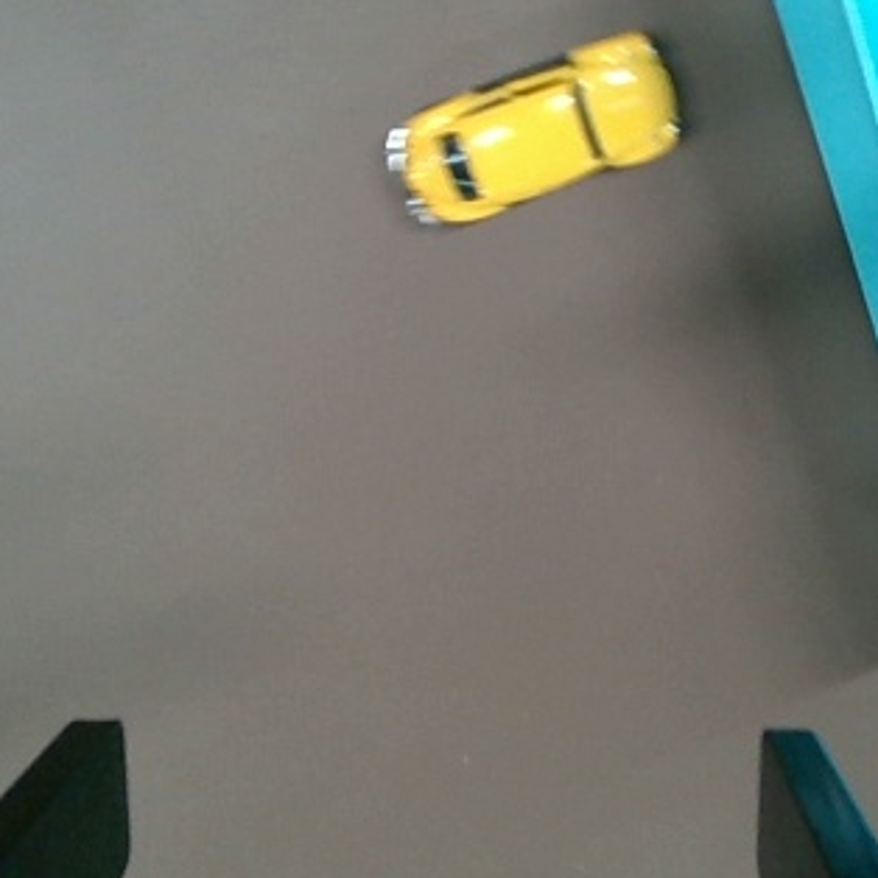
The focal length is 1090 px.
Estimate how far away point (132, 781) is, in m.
0.513
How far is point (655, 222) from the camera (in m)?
0.458
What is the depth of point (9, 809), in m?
0.124
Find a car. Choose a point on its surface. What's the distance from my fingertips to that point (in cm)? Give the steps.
Where the fingertips would meet: at (453, 750), depth ≈ 16.4 cm
Car: at (501, 144), depth ≈ 41.3 cm
Forward = object depth - fingertip depth = 41.3 - 16.4 = 24.9 cm
Right of the fingertips ≈ 0.2 cm
Down from the fingertips ≈ -14.1 cm
Total distance = √(forward² + right² + down²) = √(24.9² + 0.2² + (-14.1)²) = 28.6 cm
